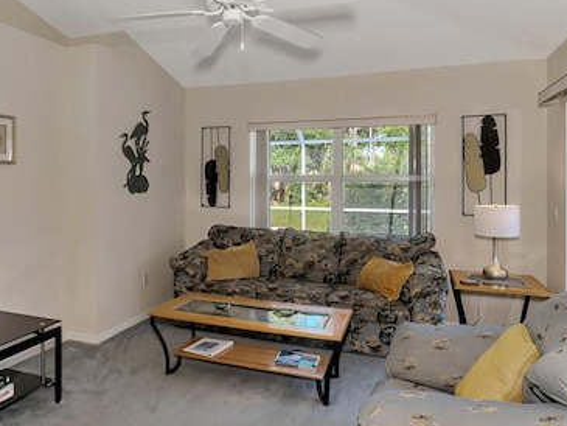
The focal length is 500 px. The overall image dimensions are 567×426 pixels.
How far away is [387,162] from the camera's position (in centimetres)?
528

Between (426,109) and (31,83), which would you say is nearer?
(31,83)

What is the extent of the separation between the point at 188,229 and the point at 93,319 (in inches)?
70.0

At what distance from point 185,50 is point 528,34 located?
2982 millimetres

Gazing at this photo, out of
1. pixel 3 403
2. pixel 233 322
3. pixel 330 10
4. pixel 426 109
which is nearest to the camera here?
pixel 3 403

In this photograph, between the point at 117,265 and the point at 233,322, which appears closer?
the point at 233,322

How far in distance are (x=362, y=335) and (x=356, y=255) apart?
0.88 meters

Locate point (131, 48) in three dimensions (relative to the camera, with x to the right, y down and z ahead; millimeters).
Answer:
(-1478, -1592, 4613)

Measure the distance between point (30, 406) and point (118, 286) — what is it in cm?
156

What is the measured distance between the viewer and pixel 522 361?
85.5 inches

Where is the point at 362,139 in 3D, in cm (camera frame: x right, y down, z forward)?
(80, -77, 532)

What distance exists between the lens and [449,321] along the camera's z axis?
491cm

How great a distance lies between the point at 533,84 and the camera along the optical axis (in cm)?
470

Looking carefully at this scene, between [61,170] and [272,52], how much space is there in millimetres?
2313

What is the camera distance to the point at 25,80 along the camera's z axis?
3.73 meters

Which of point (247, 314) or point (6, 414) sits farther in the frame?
point (247, 314)

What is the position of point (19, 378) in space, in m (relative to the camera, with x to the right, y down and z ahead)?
(-1.69, 1.06, 3.09)

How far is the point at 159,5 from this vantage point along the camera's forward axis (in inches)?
156

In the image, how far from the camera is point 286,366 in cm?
331

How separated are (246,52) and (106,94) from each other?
4.97 feet

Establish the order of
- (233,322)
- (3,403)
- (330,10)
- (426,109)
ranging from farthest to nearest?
(426,109)
(330,10)
(233,322)
(3,403)

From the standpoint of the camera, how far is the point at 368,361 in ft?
13.5

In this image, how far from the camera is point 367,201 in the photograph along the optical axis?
536cm
